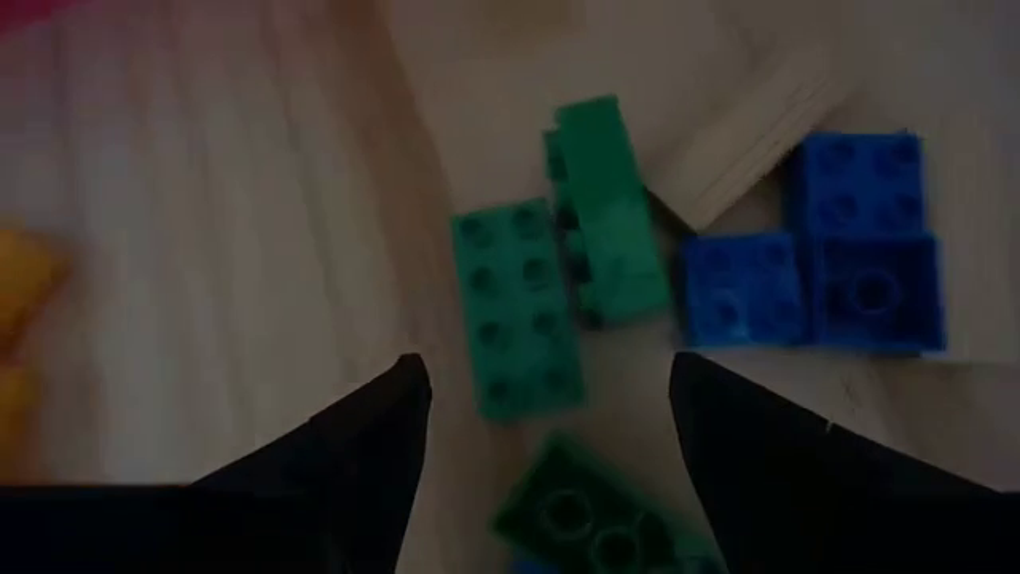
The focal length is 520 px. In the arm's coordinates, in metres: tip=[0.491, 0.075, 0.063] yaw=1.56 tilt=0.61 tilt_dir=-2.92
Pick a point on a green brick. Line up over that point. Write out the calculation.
Green brick: at (513, 308)
Going straight down, the gripper lands at: (571, 391)
Offset right in the picture ≈ -0.016 m
Offset up in the picture ≈ 0.023 m
Picture right, in the arm's axes = (cos(yaw), sin(yaw)) = (cos(1.56), sin(1.56)) = (0.011, 1.000)
Picture up, in the arm's axes = (-sin(yaw), cos(yaw)) = (-1.000, 0.011)
Move = offset right × picture right + offset up × picture up = -0.016 × (0.011, 1.000) + 0.023 × (-1.000, 0.011) = (-0.023, -0.016) m
New position = tip + move = (0.491, 0.075) + (-0.023, -0.016) = (0.468, 0.059) m
Distance to move = √((-0.023)² + (-0.016)²) = 0.028 m
Already lined up (within 0.02 m)? 0.028 ≥ 0.02, so no
